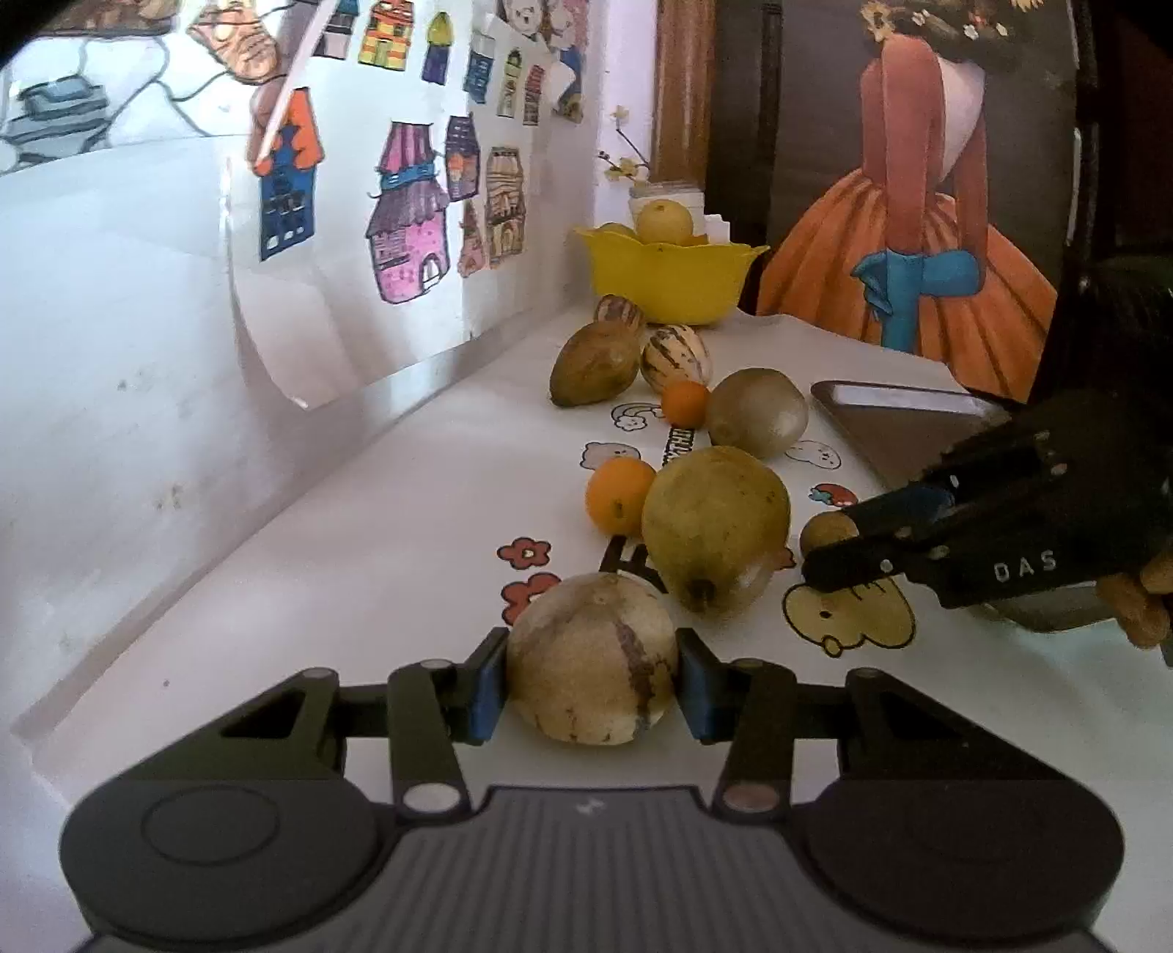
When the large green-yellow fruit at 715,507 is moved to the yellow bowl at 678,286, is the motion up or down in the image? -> up
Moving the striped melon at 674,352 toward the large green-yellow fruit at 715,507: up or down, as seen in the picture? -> down
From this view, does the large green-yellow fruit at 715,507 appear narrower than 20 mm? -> no
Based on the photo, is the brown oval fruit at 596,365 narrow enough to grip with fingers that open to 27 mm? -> no
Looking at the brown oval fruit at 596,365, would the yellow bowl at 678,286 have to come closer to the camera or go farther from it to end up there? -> closer
